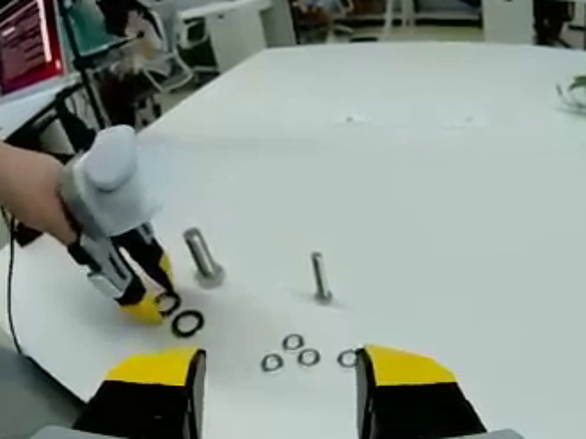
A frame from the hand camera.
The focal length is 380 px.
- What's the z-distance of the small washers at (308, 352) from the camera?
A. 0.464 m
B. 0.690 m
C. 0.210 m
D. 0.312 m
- D.
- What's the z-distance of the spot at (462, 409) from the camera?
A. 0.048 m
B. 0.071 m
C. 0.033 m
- B.
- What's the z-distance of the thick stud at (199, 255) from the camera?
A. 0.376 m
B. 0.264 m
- A.
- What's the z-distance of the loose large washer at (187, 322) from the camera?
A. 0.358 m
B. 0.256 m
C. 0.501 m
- A.
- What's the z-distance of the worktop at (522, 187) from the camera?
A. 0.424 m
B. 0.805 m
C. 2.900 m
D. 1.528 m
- A.
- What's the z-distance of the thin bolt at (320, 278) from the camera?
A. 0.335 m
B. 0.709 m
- A.
